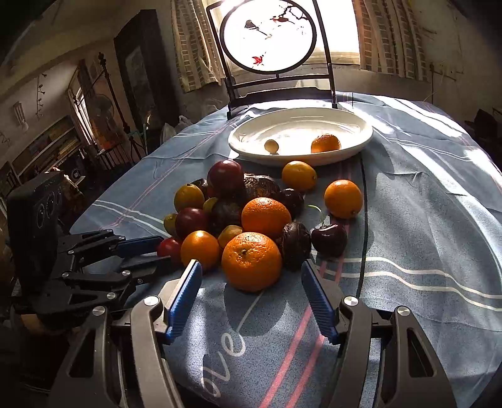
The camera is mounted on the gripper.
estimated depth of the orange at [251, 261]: 13 cm
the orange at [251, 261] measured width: 4 cm
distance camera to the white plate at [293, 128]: 37 cm
